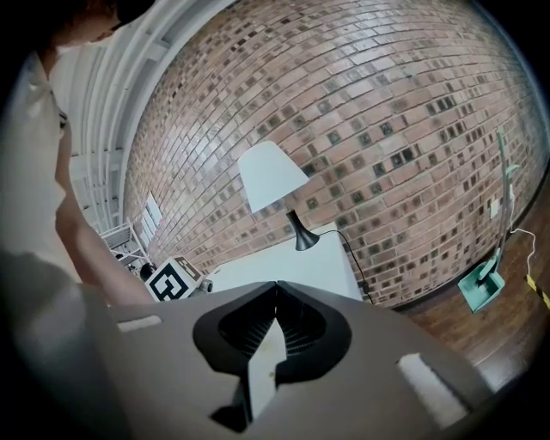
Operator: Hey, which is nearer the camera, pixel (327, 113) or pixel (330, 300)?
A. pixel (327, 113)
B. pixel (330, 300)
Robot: B.
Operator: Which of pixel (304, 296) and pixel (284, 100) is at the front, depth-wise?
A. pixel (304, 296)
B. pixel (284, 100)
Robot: A.
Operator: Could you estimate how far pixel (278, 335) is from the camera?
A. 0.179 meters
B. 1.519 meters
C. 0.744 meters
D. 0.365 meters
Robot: A.
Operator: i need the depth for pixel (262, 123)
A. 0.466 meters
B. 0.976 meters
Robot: A.
